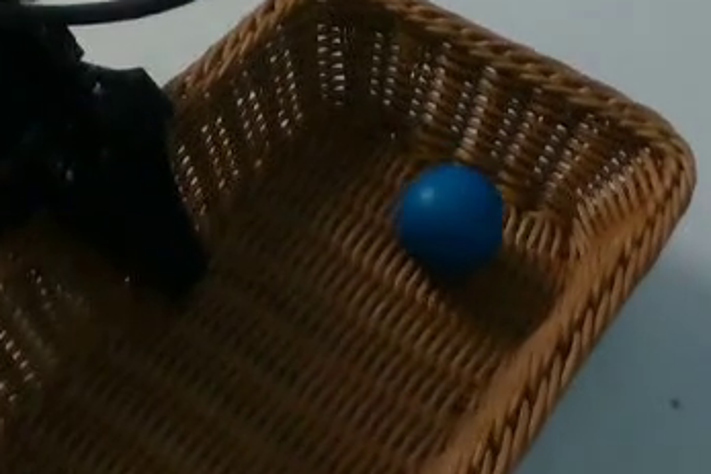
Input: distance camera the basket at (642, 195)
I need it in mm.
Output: around 499mm
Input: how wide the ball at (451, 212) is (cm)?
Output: around 4.4cm
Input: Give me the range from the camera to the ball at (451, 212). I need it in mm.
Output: around 504mm
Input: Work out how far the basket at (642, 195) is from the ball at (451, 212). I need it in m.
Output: around 0.075m
